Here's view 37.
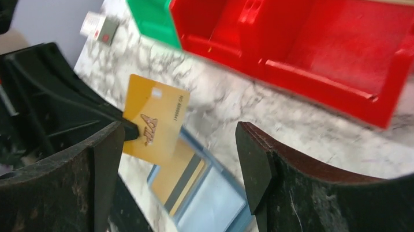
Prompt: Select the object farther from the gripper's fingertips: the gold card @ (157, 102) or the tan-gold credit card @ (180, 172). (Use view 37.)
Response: The tan-gold credit card.

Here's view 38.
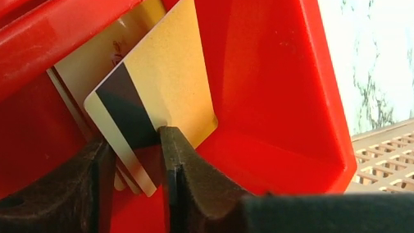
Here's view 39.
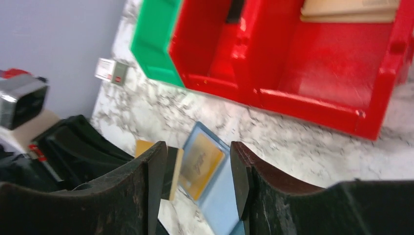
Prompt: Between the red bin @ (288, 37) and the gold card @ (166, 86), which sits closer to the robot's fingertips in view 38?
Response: The gold card.

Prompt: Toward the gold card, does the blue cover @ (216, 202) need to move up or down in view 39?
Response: Up.

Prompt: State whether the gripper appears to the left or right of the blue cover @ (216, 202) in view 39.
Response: Left.

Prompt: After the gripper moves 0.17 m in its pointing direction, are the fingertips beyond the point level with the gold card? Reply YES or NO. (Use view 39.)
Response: YES.

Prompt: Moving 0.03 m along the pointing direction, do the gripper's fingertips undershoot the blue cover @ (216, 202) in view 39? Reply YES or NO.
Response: NO.

